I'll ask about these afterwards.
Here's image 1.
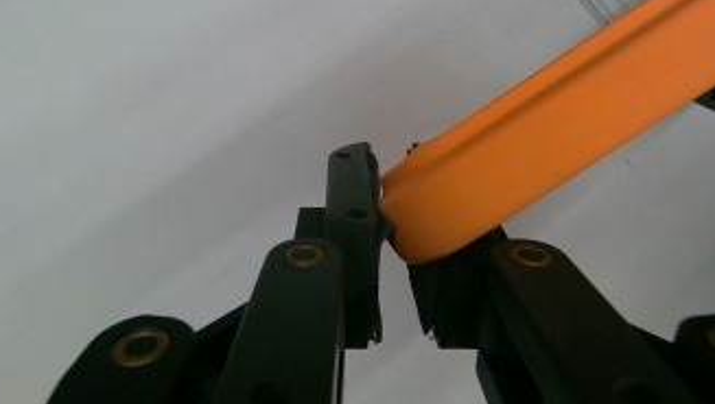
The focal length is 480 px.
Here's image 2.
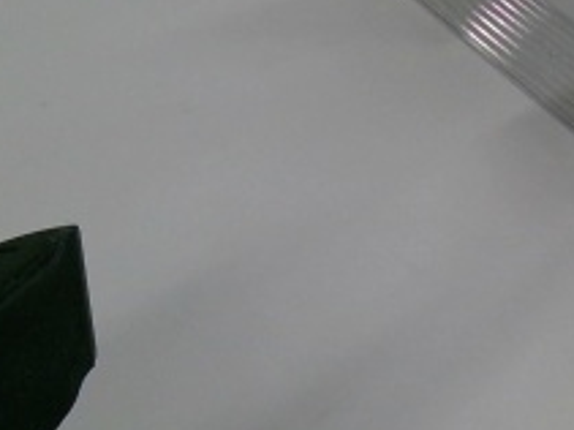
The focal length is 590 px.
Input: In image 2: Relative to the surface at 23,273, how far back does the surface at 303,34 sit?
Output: 10.5 inches
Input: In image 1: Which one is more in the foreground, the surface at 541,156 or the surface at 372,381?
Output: the surface at 541,156
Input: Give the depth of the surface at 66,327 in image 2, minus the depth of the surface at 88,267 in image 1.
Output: -4.7 inches
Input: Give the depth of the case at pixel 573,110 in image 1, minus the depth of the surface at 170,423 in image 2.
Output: -4.9 inches
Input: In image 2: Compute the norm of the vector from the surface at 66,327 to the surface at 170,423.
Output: 5.3 inches
